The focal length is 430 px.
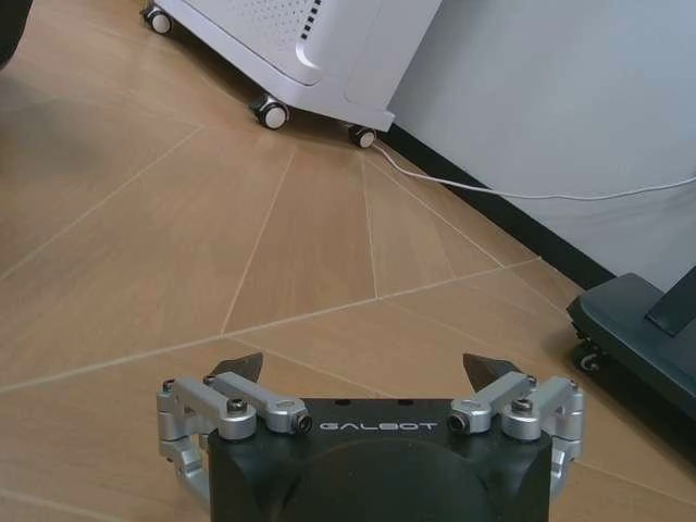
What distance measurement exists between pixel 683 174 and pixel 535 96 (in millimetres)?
328

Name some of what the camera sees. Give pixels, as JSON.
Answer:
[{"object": "white cable", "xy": [520, 196]}]

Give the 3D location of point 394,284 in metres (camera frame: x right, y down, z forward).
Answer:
(0.063, 0.025, 0.523)

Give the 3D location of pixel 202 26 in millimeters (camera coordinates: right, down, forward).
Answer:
(-294, -502, 890)

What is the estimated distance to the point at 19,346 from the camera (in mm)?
237

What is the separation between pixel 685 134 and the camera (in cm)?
77.2

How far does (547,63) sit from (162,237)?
2.961ft

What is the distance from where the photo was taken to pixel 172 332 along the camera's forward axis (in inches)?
11.73

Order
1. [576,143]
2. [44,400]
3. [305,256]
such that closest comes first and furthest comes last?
1. [44,400]
2. [305,256]
3. [576,143]

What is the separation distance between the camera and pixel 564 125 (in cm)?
89.8

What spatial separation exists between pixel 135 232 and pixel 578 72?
3.013 feet

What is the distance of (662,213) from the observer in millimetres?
801

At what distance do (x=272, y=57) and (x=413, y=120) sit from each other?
0.482 metres

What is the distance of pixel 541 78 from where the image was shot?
0.921 metres

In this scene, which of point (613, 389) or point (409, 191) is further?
point (409, 191)

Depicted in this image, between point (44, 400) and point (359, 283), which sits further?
point (359, 283)

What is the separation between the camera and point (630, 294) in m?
0.651

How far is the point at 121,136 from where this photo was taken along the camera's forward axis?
1.650 ft
